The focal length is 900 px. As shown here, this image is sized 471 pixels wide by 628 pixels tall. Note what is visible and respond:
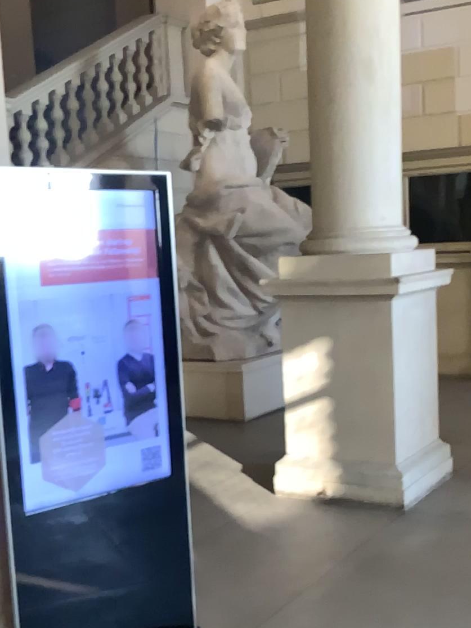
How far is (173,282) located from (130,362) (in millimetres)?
925

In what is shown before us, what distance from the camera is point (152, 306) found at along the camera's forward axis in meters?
3.40

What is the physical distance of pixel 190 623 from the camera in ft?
11.2

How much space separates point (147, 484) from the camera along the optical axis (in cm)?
340

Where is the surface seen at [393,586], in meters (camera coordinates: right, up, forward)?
(0.69, -1.20, 3.92)

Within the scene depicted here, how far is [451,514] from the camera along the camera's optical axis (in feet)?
15.9

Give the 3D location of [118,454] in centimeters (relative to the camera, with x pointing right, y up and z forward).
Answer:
(-44, -53, 336)

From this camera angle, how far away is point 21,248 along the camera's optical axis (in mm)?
3137

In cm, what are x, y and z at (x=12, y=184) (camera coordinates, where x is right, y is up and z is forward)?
(-77, 45, 318)

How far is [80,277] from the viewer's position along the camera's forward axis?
3235mm

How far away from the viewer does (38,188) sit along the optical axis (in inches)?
126

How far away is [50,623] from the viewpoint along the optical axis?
3.12 meters

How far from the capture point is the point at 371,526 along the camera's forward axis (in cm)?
478
